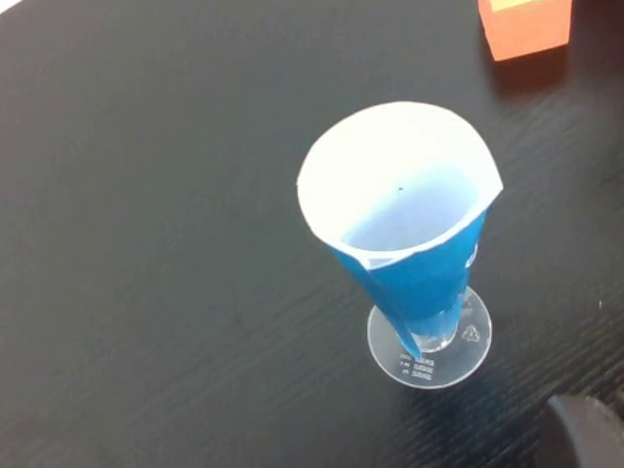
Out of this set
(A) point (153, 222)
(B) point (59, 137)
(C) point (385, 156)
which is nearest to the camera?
(C) point (385, 156)

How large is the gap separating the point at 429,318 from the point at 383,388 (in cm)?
6.3

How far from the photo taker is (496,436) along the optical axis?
322 millimetres

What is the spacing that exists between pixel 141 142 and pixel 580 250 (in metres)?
0.235

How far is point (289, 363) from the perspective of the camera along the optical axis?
1.171 ft

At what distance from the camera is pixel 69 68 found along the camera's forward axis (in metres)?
0.487

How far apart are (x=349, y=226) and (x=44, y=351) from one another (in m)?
0.210

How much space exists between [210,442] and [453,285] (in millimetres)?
140

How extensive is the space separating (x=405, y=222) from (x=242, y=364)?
5.61 inches

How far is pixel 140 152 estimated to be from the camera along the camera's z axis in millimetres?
441

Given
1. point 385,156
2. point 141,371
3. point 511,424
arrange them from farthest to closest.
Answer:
point 141,371
point 511,424
point 385,156

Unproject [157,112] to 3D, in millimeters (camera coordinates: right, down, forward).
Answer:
(-87, -68, 454)

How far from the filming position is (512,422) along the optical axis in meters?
0.324

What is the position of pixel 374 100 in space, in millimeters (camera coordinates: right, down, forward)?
(33, -70, 426)

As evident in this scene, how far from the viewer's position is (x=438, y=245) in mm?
226

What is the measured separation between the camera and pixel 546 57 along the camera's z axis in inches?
16.37

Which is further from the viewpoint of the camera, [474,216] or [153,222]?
[153,222]

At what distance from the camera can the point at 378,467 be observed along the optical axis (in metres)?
0.325

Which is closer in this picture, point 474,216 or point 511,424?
point 474,216

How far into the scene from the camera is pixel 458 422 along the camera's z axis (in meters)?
0.328

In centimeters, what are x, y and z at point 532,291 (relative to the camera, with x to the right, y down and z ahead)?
(9.5, 2.5, 35.1)

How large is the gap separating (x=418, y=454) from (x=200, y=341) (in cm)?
11.2

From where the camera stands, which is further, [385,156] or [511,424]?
[511,424]
